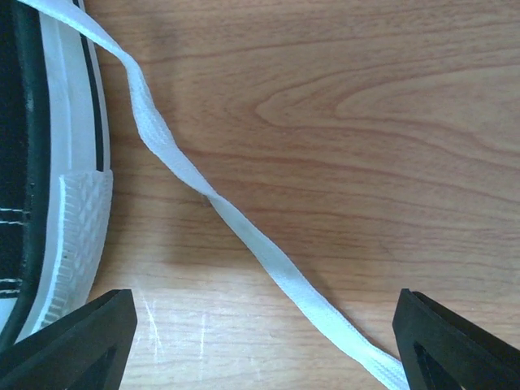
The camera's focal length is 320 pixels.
Assuming x increases rightward, does the white sole at (80,194) have a larger x-coordinate than the image's centre pixel?
No
If only the gripper can be moved, which way, right or left, should it go in the camera image to line up with the white sole at (80,194)?
Left
